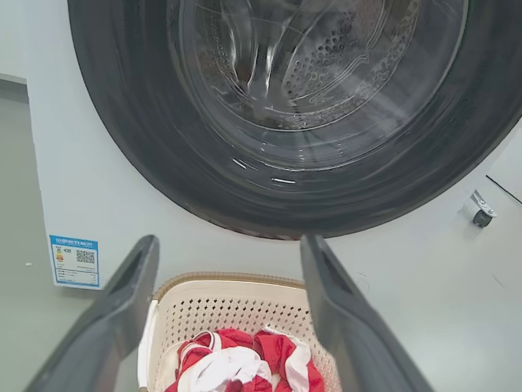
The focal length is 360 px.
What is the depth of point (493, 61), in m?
0.39
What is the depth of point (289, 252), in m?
0.59
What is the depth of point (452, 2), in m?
0.37
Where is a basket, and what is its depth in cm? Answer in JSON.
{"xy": [208, 300], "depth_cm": 55.4}
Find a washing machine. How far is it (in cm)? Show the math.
Location: (279, 97)
Endpoints: (32, 130), (511, 130)
Size in pixels = 511 − 32 = 479 px
Actual size ≈ 60.4 cm
Depth = focal length × actual size ÷ size in pixels = 360 × 60.4 ÷ 479 = 45.4 cm
